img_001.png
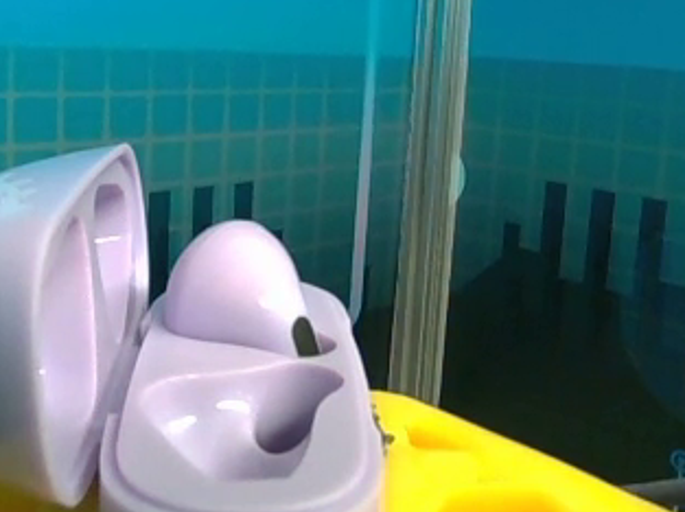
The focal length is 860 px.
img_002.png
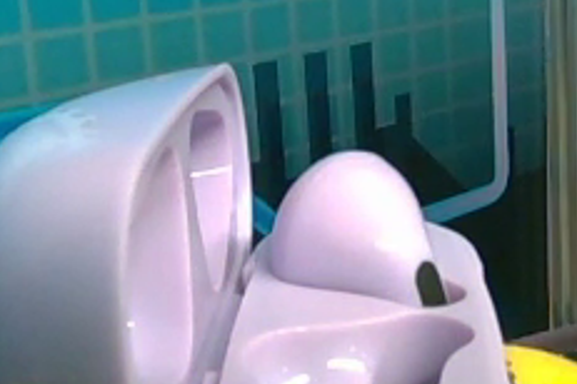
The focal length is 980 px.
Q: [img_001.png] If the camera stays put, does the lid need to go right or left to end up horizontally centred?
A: Right.
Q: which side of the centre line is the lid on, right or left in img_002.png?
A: Left.
